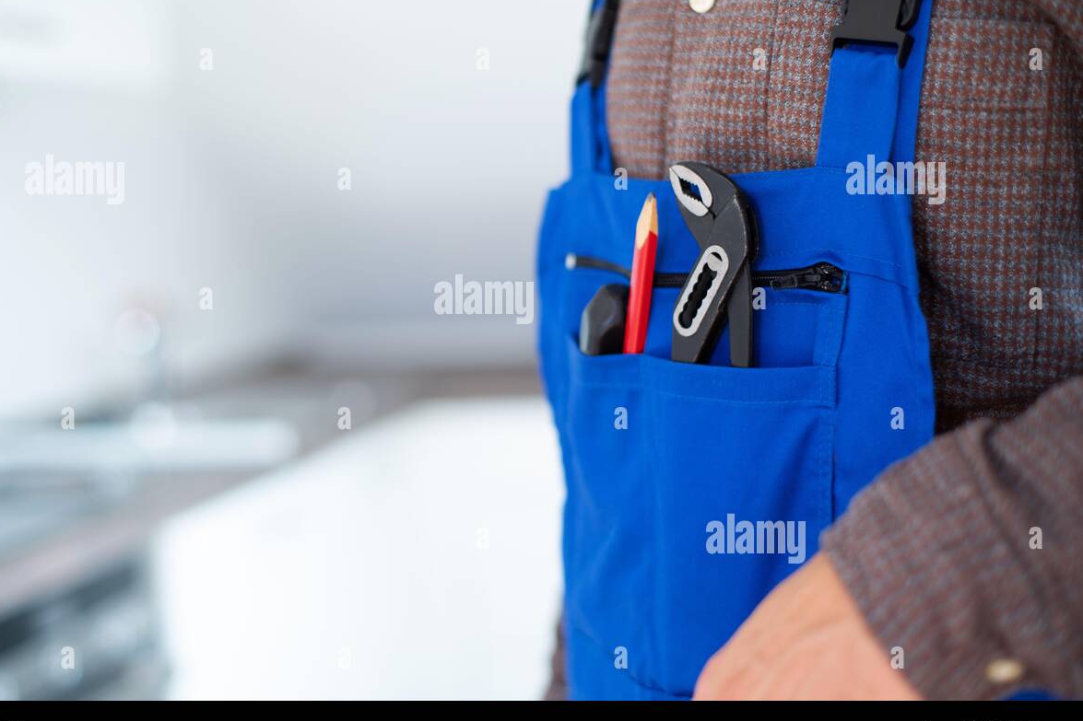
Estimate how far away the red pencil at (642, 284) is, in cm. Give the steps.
Edge pixels: (651, 194), (633, 354)
True span across the line of sight: about 10.3 cm
Span in pixels = sqrt((651 - 633)^2 + (354 - 194)^2) = 161 px
Focal length: about 1070 px
Distance = focal length * true span / span in pixels = 1070 * 10.3 / 161 = 68.5 cm
